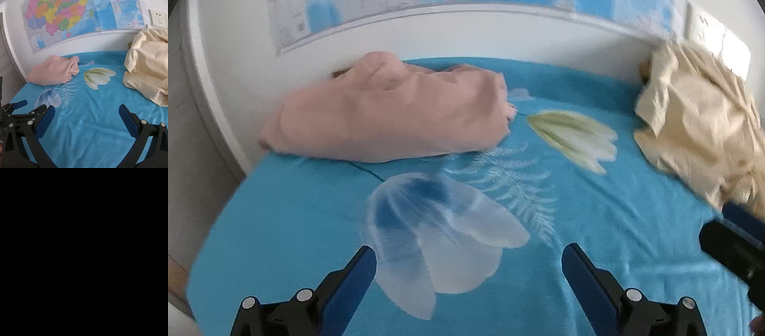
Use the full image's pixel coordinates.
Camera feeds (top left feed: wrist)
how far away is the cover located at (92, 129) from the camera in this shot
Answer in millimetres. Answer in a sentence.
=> Measured from the camera, the cover located at (92, 129) is 151 mm away.
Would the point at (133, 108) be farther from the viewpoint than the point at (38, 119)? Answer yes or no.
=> yes
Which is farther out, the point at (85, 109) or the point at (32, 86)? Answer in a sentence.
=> Depth comparison of the point at (85, 109) and the point at (32, 86): the farther is the point at (32, 86).
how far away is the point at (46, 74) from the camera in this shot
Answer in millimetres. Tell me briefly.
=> The point at (46, 74) sits 331 mm from the camera.
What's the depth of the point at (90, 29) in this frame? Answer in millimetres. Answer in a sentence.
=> From the viewpoint of this photo, the point at (90, 29) is 330 mm away.
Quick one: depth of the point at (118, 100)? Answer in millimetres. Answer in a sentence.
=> From the lens, the point at (118, 100) is about 190 mm away.
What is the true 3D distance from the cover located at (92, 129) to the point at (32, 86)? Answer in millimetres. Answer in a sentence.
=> The distance from the cover located at (92, 129) to the point at (32, 86) is 416 mm.
